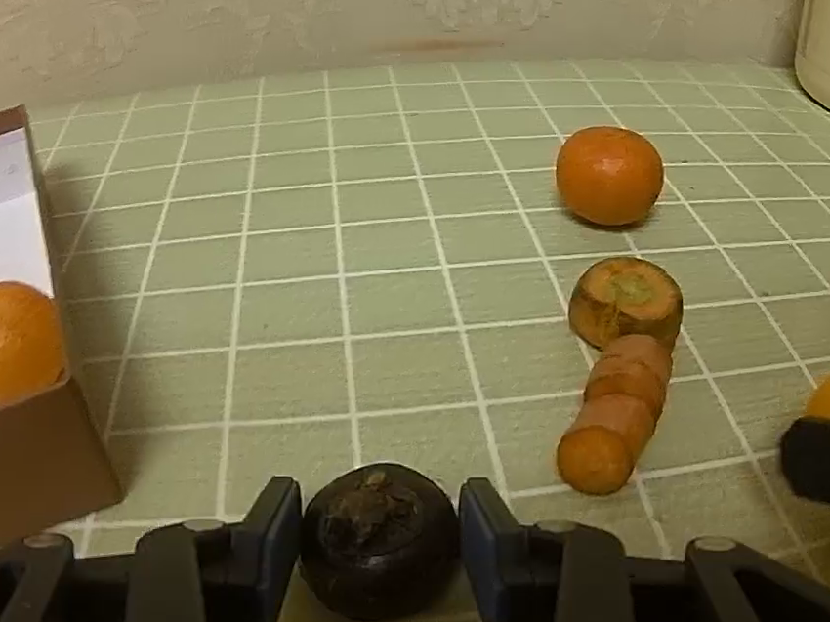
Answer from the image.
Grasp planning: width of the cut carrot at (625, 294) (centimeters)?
I'd estimate 3.5 cm.
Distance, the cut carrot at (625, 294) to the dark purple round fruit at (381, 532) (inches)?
It's about 4.7 in.
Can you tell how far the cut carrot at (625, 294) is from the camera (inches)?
I'd estimate 8.5 in.
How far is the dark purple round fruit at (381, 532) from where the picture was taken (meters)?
It's about 0.138 m away.
